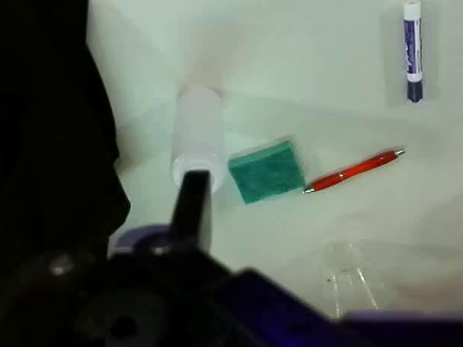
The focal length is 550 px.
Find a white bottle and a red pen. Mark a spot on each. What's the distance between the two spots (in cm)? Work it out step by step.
White bottle: at (198, 128), depth: about 56.1 cm
Red pen: at (352, 171), depth: about 69.7 cm
Gap across the image: about 18.8 cm
Depth gap = 69.7 - 56.1 = 13.6 cm
Distance = sqrt(gap across the image^2 + depth gap^2) = sqrt(18.8^2 + 13.6^2) = 23.2 cm
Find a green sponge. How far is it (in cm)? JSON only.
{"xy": [266, 171], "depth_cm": 68.7}
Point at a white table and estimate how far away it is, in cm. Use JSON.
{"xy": [289, 36], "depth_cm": 62.4}
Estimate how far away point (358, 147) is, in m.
0.69
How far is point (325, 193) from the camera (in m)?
0.72
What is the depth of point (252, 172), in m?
0.69
